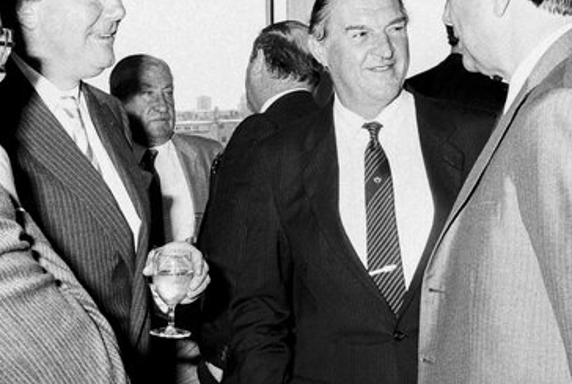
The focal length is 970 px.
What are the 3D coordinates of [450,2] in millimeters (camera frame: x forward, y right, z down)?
(1937, 325, -375)

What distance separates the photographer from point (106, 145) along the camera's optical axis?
2291 mm

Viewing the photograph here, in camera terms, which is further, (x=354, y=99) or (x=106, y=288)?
(x=354, y=99)

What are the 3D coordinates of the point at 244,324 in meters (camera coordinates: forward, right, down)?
(2.46, -0.11, 0.33)

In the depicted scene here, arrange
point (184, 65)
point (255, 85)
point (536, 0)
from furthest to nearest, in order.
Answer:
point (184, 65)
point (255, 85)
point (536, 0)

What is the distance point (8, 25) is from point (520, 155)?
4.05ft

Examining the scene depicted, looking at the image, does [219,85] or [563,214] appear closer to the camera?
[563,214]

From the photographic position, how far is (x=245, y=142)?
361cm

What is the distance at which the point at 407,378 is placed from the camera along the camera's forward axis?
2.26 m

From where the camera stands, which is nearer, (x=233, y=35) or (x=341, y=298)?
(x=341, y=298)

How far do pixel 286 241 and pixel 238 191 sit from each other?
21 cm

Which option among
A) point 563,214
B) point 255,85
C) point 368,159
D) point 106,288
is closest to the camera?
point 563,214

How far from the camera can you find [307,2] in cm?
512

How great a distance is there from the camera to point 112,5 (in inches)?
86.3

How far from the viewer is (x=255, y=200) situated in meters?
2.50

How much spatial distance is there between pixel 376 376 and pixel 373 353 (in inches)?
2.1

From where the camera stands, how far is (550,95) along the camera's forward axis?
1.53 metres

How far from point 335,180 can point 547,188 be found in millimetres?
979

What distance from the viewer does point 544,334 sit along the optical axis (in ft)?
5.18

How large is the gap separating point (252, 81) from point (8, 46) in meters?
2.89

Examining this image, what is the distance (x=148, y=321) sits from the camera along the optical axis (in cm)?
220

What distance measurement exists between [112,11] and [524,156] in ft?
3.48

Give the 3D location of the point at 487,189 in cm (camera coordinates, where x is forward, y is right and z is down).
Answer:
(166, 34, 0)
